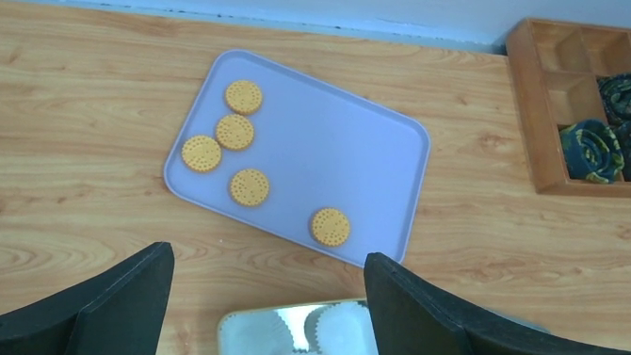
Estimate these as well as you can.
Estimate the cookie at (243, 93)'s real width, not how big it looks in the image. In inches, please. Answer: 1.9
What's the real length of the lilac tray at (337, 150), longest dimension? In inches, please. Answer: 12.3
Between the cookie at (243, 93) and the lilac tray at (337, 150), how far is it? In inches, please. Answer: 5.6
